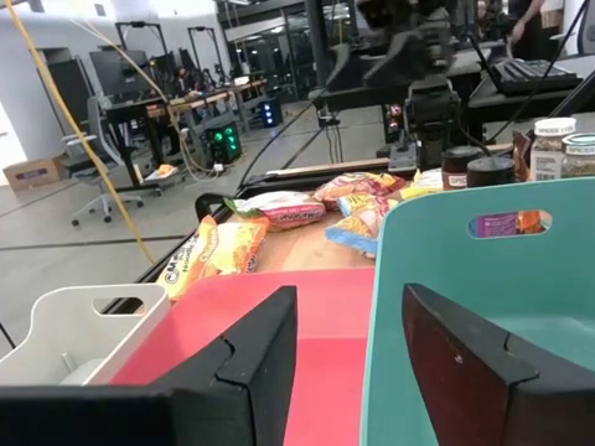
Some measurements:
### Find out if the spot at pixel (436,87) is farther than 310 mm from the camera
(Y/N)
Y.

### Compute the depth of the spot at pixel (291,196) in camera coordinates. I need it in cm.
67.5 cm.

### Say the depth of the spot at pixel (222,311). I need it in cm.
37.6 cm or so.

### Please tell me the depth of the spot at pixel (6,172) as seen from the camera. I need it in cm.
Estimated at 559.8 cm.

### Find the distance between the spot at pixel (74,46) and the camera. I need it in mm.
It's roughly 5282 mm from the lens.

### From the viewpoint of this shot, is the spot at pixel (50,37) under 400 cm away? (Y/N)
N.

